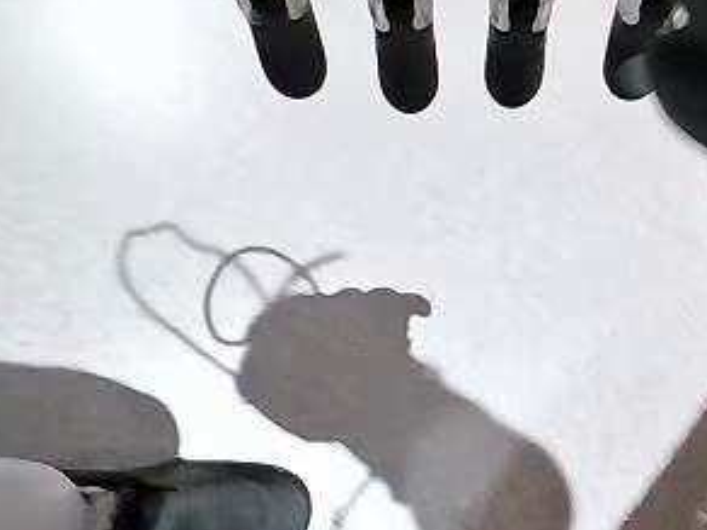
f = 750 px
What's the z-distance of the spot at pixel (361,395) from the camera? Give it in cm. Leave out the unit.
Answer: 54.6
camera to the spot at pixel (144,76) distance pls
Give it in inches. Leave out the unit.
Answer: 22.7
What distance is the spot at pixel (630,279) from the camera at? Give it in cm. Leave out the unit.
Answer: 58.2
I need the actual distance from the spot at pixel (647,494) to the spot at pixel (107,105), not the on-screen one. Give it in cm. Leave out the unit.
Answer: 49.1
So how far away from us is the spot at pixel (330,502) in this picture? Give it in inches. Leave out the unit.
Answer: 20.9
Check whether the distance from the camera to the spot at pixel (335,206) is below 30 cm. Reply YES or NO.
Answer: NO
